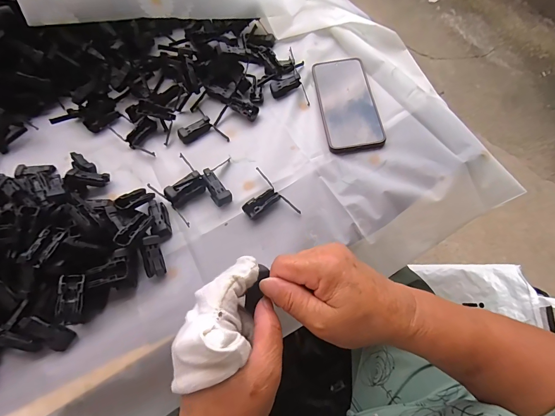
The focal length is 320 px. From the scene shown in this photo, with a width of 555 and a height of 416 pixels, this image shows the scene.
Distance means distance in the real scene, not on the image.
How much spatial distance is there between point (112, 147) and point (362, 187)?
0.35 meters

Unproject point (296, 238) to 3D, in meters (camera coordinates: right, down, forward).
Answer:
(0.024, 0.036, 0.375)

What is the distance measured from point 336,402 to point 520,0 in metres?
1.82

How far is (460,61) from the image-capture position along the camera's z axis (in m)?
1.22

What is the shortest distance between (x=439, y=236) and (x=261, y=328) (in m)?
0.26

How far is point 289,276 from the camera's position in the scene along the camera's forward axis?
0.24 meters

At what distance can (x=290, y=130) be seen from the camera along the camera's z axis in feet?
1.49

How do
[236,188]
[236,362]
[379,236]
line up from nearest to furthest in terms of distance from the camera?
[236,362] < [379,236] < [236,188]

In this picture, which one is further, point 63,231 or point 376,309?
point 63,231

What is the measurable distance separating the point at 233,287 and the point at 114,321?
0.675 ft

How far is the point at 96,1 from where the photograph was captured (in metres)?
0.47

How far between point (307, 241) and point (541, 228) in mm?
900

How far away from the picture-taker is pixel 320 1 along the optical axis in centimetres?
53.8

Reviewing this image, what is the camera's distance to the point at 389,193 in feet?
1.26

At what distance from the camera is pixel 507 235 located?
87.0cm

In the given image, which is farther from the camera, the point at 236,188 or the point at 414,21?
the point at 414,21

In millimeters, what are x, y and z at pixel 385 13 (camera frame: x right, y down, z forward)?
(478, -853, 1368)

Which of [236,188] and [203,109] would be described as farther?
[203,109]

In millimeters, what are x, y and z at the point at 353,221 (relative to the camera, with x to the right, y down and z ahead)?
(92, 17, 378)

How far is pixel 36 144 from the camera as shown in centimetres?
48.5

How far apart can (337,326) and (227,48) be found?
40.4cm

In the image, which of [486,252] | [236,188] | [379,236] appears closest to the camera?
[379,236]

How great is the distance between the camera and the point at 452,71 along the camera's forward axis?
120.0 centimetres
